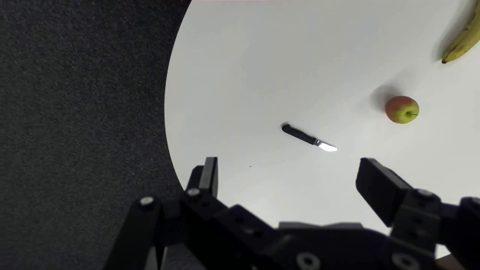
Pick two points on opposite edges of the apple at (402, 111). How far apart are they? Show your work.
Real size ≈ 6.6 cm
Edges: (402, 96), (402, 123)
Apparent size = 123 - 96 = 27 px
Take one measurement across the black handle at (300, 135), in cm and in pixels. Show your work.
Real size ≈ 10.1 cm
Edges: (282, 126), (314, 142)
Apparent size = √((314 - 282)² + (142 - 126)²) = 36 px
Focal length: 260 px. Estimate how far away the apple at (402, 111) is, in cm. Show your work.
Depth = focal length × real size / apparent size = 260 × 6.6 / 27 = 63.6 cm
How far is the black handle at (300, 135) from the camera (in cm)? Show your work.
Depth = focal length × real size / apparent size = 260 × 10.1 / 36 = 72.9 cm
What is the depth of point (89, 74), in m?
1.350
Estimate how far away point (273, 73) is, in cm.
63.1
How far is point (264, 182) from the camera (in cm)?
77.4
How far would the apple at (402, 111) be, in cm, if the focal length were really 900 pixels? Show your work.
Depth = focal length × real size / apparent size = 900 × 6.6 / 27 = 220.0 cm
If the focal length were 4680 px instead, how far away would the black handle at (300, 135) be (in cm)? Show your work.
Depth = focal length × real size / apparent size = 4680 × 10.1 / 36 = 1313.0 cm
